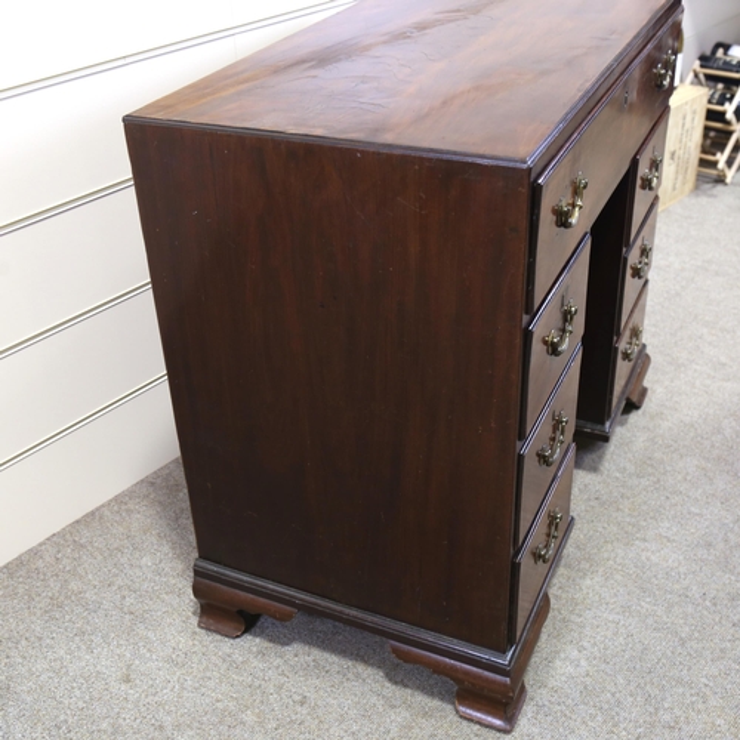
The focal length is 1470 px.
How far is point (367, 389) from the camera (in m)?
1.959
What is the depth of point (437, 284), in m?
1.834
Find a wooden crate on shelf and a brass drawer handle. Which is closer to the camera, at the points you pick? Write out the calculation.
Wooden crate on shelf: at (683, 142), depth ≈ 375.5 cm
Brass drawer handle: at (564, 335), depth ≈ 198.5 cm
Compare the depths: 198.5 < 375.5
Answer: brass drawer handle
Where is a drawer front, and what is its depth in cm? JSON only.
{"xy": [595, 160], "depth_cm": 201.1}
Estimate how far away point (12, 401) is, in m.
2.395
